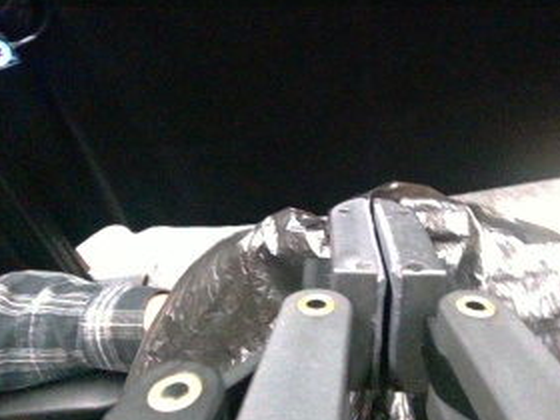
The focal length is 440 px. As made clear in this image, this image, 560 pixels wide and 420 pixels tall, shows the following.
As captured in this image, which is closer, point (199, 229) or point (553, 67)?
point (553, 67)

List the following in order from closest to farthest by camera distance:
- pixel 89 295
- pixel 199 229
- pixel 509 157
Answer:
pixel 89 295 → pixel 509 157 → pixel 199 229

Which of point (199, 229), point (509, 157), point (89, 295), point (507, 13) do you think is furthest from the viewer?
point (199, 229)

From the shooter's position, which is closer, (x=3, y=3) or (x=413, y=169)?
(x=3, y=3)

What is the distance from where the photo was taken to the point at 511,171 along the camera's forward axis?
3.770ft

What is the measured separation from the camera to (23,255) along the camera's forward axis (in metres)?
1.198

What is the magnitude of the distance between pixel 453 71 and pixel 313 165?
0.434 m

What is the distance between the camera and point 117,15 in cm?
102.1

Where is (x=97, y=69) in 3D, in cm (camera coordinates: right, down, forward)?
(-44.5, -34.7, 110.7)

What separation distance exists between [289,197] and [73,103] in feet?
2.025

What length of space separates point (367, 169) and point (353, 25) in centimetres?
38.7

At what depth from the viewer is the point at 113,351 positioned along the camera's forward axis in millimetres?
379

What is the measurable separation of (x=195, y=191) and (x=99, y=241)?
0.383 metres

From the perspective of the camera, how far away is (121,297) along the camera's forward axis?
39.2 centimetres

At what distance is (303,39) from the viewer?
999 millimetres

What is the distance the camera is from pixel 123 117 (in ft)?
3.880

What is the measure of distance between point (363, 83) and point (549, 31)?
0.441 m

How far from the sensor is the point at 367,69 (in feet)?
3.353

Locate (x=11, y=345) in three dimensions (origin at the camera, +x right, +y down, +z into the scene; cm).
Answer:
(-22.4, 11.3, 38.9)

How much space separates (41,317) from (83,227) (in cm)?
107.0

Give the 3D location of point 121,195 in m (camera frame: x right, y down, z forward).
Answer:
(-0.469, -0.045, 1.348)

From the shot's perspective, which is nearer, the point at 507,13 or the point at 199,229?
the point at 507,13

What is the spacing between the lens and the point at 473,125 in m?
1.079
